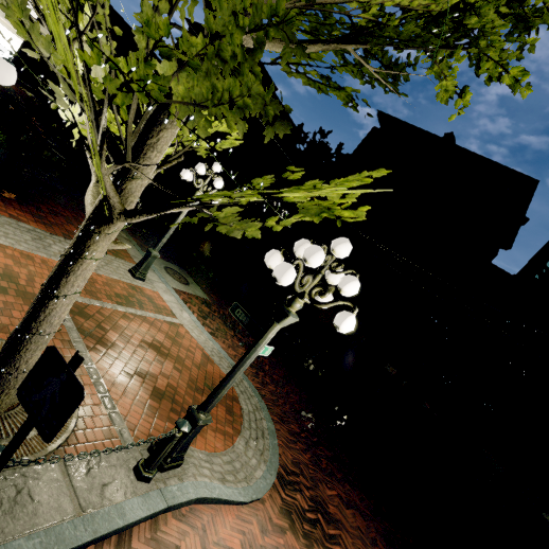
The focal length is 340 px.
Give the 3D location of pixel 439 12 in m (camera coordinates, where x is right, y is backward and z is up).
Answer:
(1.53, -3.37, 2.43)

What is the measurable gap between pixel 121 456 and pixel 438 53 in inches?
227

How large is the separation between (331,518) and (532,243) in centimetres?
9226

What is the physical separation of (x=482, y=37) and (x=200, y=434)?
20.6 feet

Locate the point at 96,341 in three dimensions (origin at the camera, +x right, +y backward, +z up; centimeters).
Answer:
(-298, -554, -114)

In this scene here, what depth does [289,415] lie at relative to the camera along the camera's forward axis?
28.5ft

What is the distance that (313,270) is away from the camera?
25.5 m

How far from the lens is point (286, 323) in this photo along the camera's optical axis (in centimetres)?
410

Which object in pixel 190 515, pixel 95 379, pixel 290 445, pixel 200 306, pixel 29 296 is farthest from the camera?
pixel 200 306

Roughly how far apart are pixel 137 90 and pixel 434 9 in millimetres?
2949

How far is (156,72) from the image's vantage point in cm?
3801

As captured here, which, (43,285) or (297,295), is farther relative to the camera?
(297,295)

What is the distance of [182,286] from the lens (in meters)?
11.5

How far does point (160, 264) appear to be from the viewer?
39.0ft

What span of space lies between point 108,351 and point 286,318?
133 inches

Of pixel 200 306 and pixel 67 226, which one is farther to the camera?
pixel 200 306

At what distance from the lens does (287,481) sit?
6.11 metres

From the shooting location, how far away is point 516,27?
3.62 m

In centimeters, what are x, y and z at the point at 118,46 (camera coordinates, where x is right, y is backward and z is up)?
(-1546, -3462, 2231)

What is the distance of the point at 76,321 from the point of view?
5640mm

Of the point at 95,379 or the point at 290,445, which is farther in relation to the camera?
the point at 290,445

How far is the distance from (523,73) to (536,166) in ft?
315

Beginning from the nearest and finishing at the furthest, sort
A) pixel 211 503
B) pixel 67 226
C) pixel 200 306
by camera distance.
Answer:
pixel 211 503 → pixel 67 226 → pixel 200 306
